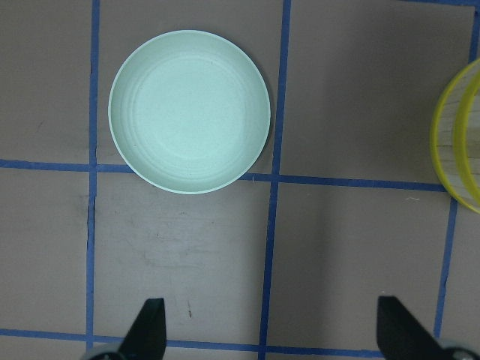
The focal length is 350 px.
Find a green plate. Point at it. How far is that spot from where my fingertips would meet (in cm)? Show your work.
Where the fingertips would meet: at (268, 305), depth: about 16.0 cm
Green plate: at (189, 104), depth: about 44.9 cm
Ahead = object depth - fingertip depth = 44.9 - 16.0 = 28.9 cm
Right of the fingertips: about -8.2 cm
Down from the fingertips: about -15.5 cm
Distance = sqrt(ahead^2 + right^2 + down^2) = sqrt(28.9^2 + (-8.2)^2 + (-15.5)^2) = 33.8 cm
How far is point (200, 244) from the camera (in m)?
0.473
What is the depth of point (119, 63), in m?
0.447
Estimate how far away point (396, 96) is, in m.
0.451
